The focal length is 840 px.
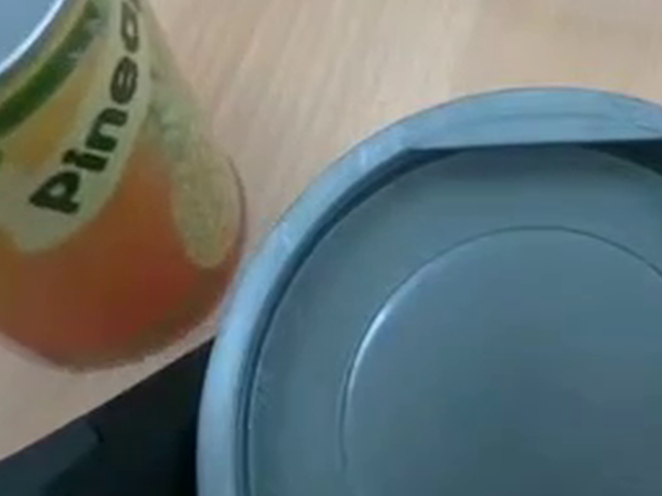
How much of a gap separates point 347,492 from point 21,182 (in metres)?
0.067

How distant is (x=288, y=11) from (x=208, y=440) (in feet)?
0.533

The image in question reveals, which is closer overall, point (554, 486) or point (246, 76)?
point (554, 486)

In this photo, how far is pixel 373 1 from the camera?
21.9 cm

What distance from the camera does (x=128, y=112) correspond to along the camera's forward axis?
0.430 feet

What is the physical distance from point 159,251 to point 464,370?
0.289ft

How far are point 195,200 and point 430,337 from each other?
0.088 metres

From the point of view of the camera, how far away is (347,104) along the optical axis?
0.208 meters

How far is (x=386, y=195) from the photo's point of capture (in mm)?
85

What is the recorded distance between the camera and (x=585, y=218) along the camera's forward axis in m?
0.083

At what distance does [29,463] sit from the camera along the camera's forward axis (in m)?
0.071

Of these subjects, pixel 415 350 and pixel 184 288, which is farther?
pixel 184 288

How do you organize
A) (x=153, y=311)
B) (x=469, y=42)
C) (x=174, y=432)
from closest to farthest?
(x=174, y=432), (x=153, y=311), (x=469, y=42)

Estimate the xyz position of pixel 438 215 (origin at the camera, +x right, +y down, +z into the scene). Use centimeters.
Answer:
(1.1, -0.3, 8.5)

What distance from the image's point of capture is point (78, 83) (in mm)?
117

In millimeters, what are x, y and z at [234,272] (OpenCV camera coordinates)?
(-21, 5, 193)

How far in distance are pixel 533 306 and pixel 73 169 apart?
0.242ft

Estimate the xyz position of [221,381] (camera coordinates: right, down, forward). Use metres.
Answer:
(-0.010, 0.012, 0.079)

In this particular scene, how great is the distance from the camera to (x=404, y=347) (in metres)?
0.085

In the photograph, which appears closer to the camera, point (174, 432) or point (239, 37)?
point (174, 432)

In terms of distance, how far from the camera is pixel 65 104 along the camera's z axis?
11.7 centimetres

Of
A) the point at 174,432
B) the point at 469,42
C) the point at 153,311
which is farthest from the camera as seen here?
the point at 469,42

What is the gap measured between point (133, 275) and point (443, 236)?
88 mm
